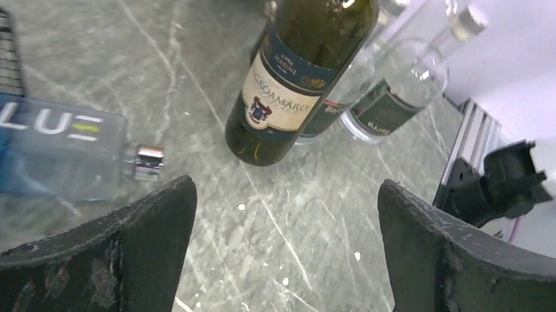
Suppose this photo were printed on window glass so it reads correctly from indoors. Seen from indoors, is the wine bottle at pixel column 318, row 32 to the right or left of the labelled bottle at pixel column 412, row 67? left
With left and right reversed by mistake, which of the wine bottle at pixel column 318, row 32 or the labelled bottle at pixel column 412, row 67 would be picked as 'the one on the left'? the labelled bottle
